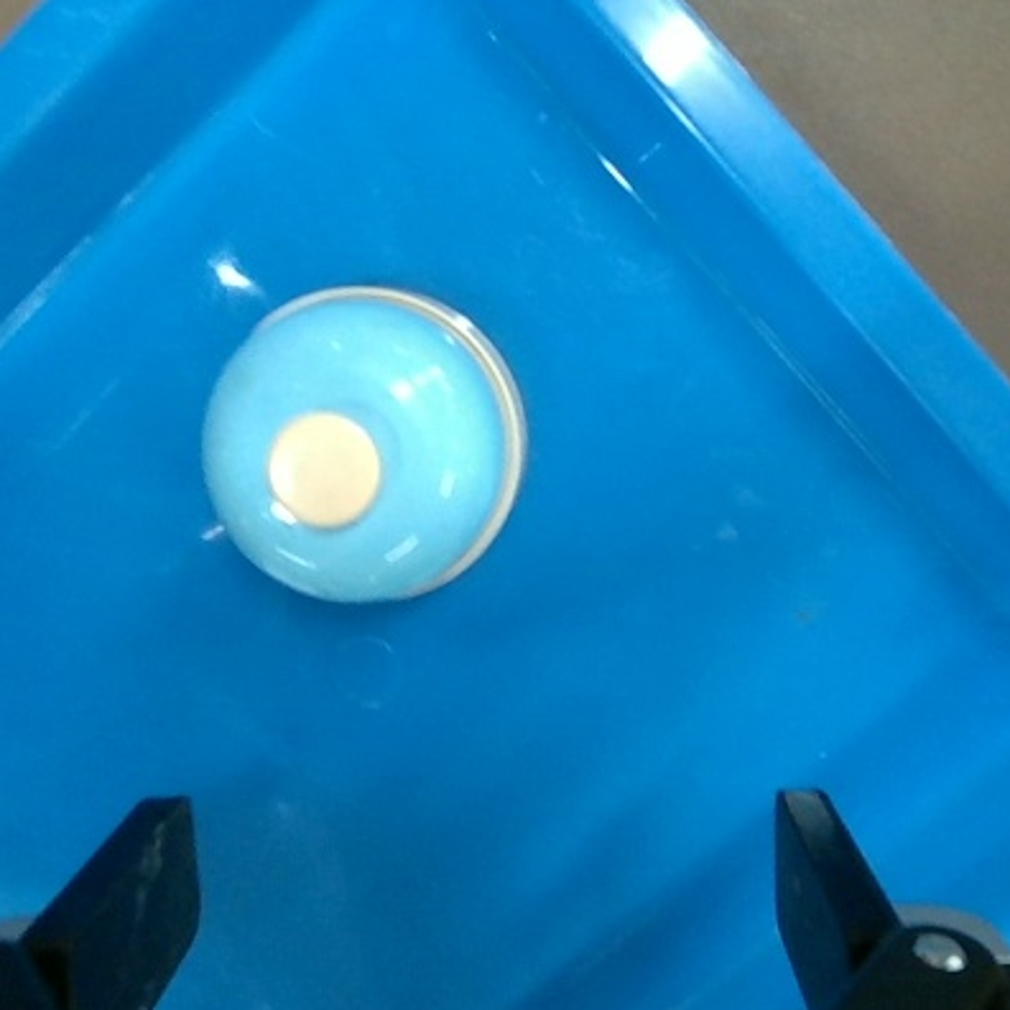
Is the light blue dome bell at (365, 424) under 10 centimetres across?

yes

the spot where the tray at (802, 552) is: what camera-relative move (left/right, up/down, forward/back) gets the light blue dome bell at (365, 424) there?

8.6 centimetres right, 2.6 centimetres down, 3.7 centimetres forward

